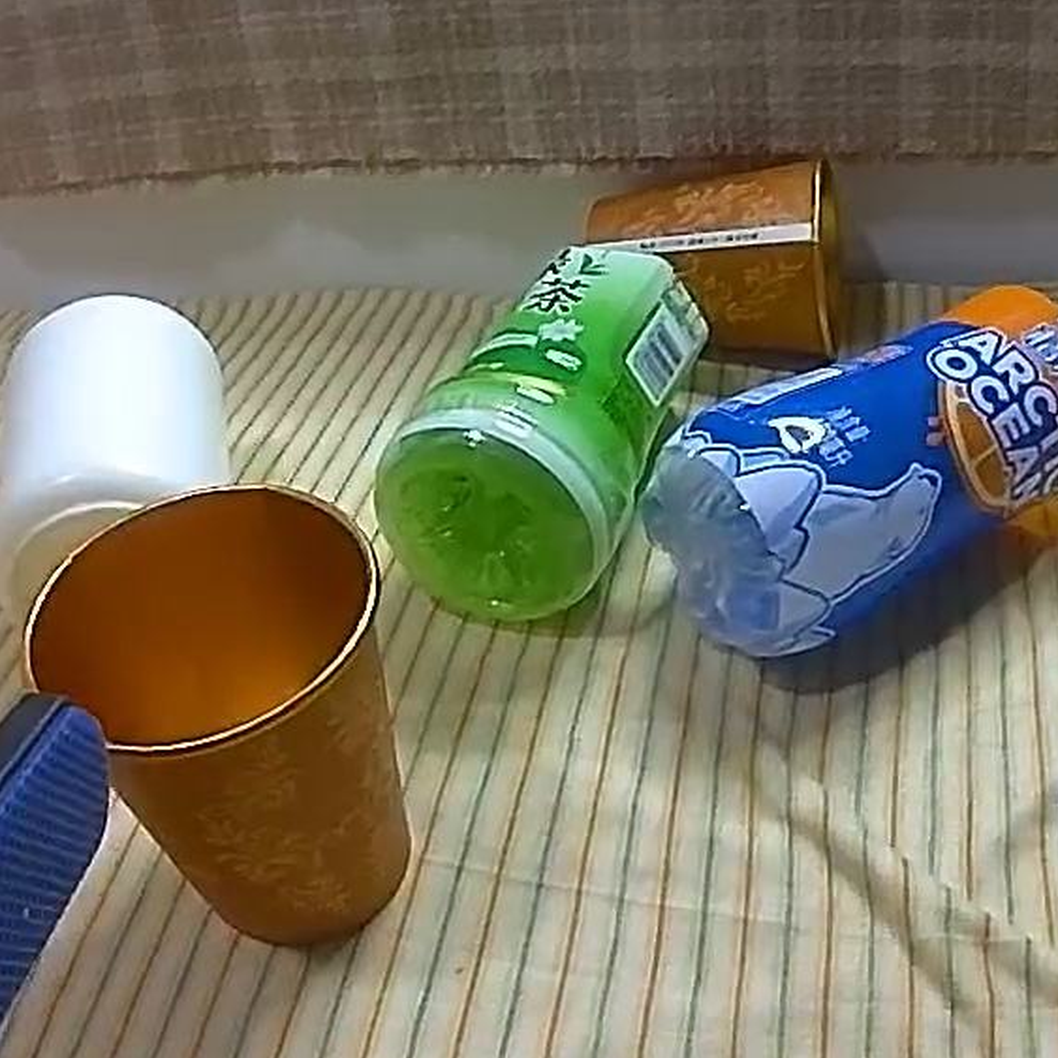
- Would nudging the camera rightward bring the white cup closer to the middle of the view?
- no
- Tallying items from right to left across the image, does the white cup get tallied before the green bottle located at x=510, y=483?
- no
